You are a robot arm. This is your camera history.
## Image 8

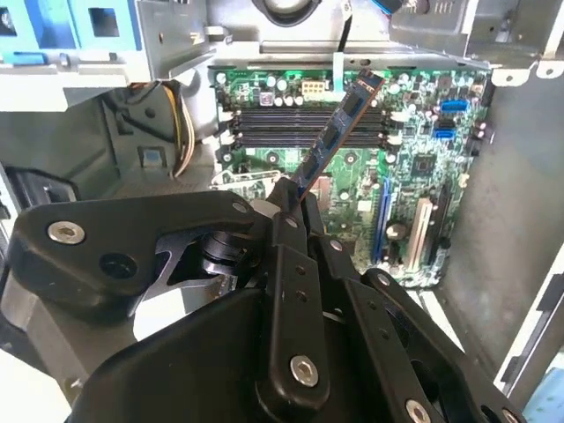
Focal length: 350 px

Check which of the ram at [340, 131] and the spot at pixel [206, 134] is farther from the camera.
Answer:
The spot at pixel [206, 134] is further.
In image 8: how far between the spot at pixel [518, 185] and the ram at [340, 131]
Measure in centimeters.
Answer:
I get 21.3 centimeters.
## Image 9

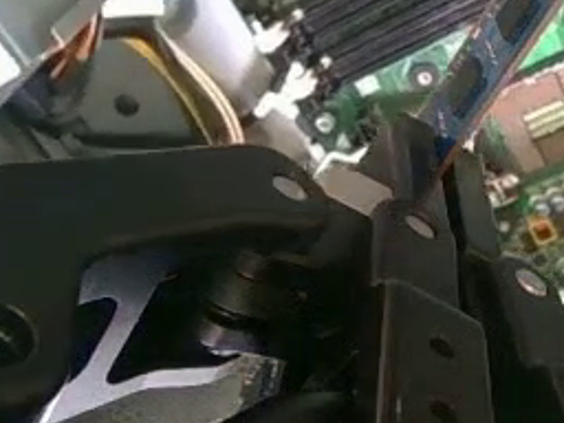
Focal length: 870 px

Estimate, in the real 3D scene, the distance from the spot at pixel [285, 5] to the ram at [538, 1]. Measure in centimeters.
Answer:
roughly 19.1 centimeters
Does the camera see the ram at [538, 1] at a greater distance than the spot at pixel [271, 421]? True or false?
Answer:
True
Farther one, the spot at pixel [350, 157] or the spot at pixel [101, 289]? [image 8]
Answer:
The spot at pixel [350, 157] is the more distant one.
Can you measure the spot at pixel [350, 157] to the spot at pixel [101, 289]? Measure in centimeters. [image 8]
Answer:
About 29.8 centimeters apart.
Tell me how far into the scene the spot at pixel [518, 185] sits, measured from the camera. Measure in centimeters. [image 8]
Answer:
Somewhere near 27.7 centimeters.
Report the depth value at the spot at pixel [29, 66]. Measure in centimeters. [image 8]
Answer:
Around 16.1 centimeters.
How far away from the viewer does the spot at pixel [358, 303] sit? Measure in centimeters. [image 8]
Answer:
8.8 centimeters from the camera.
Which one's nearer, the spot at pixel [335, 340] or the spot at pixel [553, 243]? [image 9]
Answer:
The spot at pixel [335, 340] is nearer the lens.
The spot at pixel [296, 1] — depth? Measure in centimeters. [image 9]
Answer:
Close to 32.2 centimeters.
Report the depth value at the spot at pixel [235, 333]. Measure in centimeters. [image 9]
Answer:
It's roughly 10.9 centimeters from the lens.
